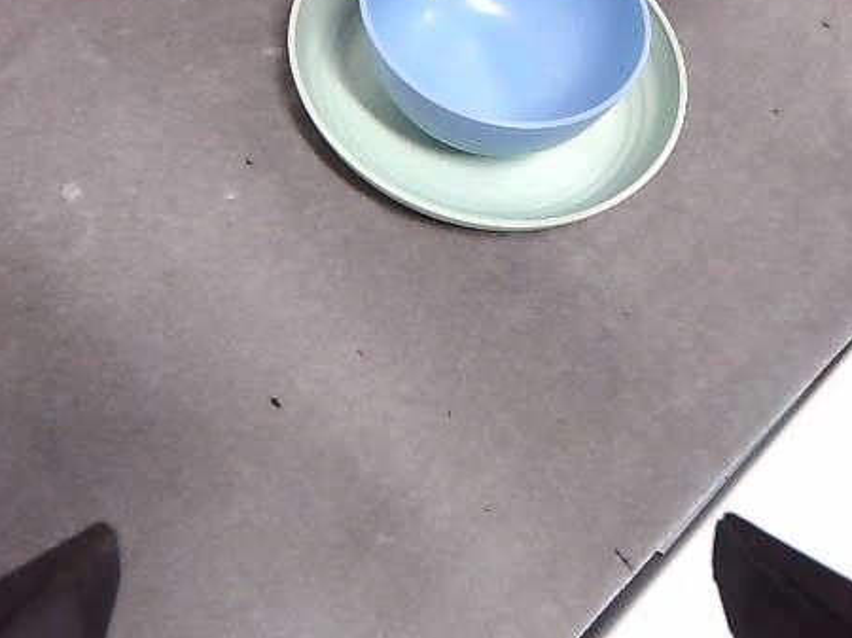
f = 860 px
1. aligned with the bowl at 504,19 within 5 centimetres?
Nope.
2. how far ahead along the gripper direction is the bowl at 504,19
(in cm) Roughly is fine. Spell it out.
Thirty-eight centimetres.
